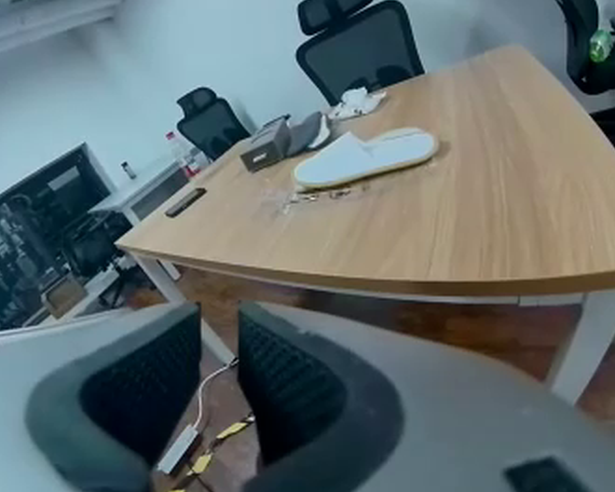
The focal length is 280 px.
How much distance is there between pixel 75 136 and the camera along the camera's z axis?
1.981 meters

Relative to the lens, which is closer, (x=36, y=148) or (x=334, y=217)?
(x=334, y=217)

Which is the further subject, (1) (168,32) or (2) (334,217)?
(1) (168,32)

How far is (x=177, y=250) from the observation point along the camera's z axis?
607 millimetres

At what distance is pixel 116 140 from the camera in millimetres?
2311

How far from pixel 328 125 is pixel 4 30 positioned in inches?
101.05

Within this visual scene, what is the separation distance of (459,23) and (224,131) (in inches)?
64.61

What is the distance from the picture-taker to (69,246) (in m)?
1.637

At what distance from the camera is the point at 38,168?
1759 millimetres

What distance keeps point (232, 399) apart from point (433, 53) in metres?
1.933

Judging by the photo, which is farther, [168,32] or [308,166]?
[168,32]

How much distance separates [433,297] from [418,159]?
0.234m

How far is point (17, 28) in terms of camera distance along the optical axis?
94.5 centimetres

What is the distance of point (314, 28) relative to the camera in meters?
1.050

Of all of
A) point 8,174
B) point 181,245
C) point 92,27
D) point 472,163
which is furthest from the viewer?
point 92,27

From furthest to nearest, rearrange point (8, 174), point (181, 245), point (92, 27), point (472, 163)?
point (92, 27) > point (8, 174) > point (181, 245) > point (472, 163)

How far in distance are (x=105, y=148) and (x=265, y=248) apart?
2808 millimetres

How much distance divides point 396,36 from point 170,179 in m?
2.175

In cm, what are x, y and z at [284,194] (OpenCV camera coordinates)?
(-4.7, -10.8, 60.0)

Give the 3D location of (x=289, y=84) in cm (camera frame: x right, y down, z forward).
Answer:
(-7.3, -111.5, 178.2)

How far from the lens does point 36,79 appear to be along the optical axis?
1.537m

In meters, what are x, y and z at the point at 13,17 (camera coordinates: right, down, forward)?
(-2.158, -1.671, 0.880)

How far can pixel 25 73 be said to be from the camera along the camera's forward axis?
4.707 feet
